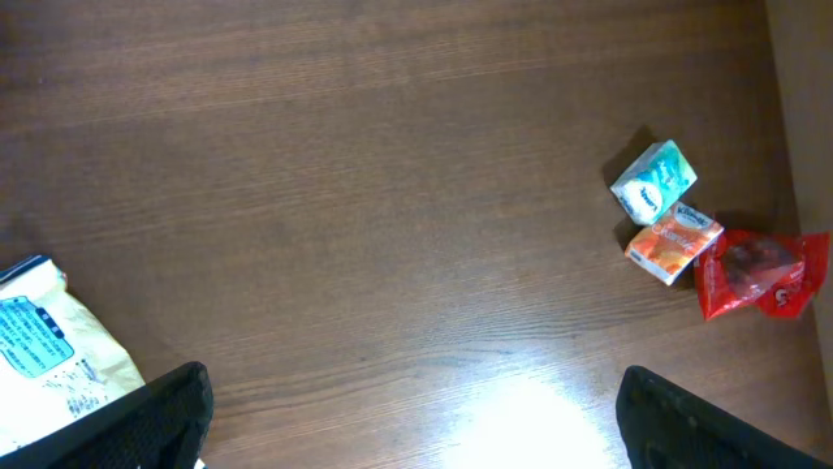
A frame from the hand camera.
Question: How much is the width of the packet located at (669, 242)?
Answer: around 0.047 m

